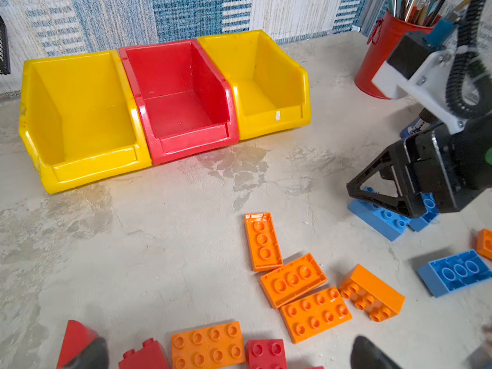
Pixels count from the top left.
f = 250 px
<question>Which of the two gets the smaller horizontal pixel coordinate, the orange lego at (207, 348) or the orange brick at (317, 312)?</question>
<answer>the orange lego</answer>
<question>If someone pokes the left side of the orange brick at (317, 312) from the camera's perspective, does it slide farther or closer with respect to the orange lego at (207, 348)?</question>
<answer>farther</answer>
